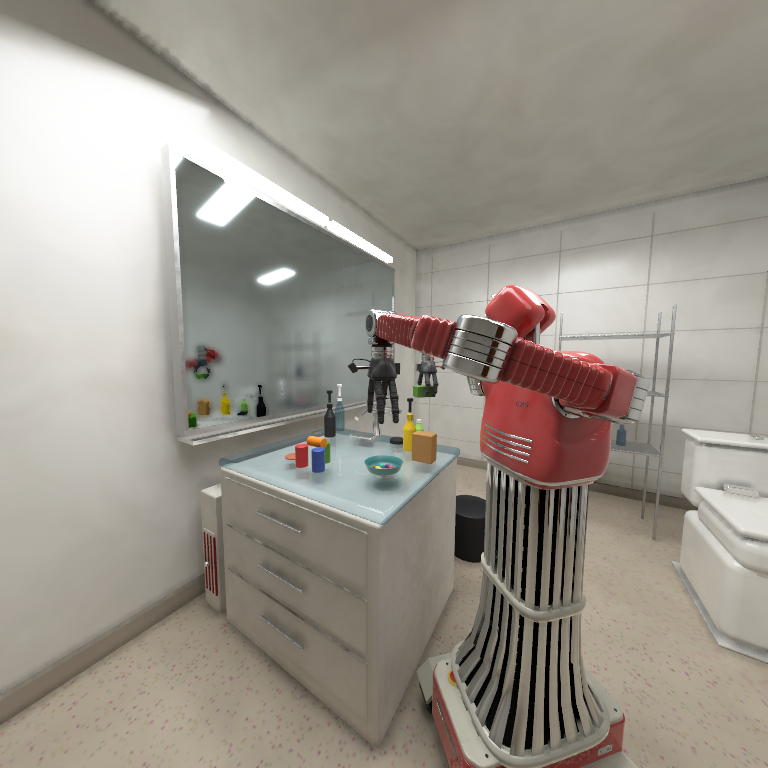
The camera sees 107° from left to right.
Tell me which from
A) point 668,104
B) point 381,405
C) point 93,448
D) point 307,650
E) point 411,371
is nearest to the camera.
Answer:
point 381,405

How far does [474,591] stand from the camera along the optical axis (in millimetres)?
1592

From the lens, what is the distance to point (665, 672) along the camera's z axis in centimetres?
118.3

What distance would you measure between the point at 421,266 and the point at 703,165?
7.966 feet

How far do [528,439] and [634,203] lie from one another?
3.117m

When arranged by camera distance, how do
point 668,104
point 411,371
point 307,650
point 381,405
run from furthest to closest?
point 411,371 → point 668,104 → point 307,650 → point 381,405

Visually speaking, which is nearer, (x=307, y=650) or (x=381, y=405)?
(x=381, y=405)

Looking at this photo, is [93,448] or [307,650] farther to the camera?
[93,448]

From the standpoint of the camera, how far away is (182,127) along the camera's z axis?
1291mm

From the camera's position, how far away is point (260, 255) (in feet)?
5.436

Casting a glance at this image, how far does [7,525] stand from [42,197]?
119.6 cm

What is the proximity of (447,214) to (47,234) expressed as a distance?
107.53 inches

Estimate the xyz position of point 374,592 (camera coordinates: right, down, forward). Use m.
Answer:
(-0.030, 0.664, 0.900)

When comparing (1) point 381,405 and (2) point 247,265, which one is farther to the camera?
(2) point 247,265

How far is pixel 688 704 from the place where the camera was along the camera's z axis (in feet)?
3.519

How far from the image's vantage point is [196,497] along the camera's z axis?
154.4cm

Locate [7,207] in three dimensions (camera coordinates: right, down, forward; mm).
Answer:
(-1301, -610, 978)

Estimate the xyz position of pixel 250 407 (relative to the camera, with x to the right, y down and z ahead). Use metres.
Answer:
(-0.779, 0.137, 1.650)

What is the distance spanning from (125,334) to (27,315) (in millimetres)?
275

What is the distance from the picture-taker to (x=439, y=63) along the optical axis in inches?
52.88

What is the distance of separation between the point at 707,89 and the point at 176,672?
3.728 metres

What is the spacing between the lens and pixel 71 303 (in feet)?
3.662

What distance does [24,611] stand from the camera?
105.3cm
